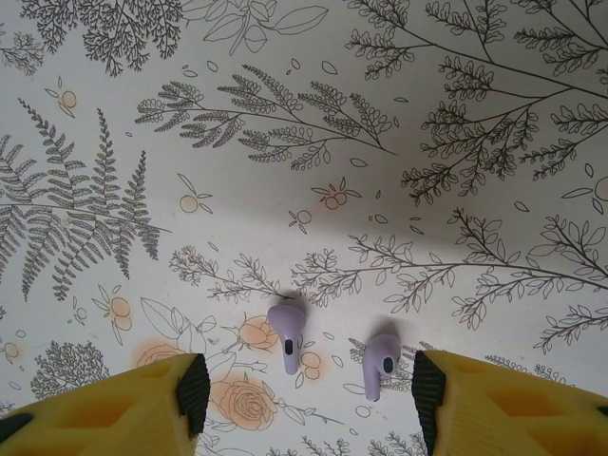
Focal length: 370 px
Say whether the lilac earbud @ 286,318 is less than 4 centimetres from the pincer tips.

no

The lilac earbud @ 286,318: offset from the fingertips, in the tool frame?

left: 0.9 centimetres / down: 2.6 centimetres / forward: 5.2 centimetres

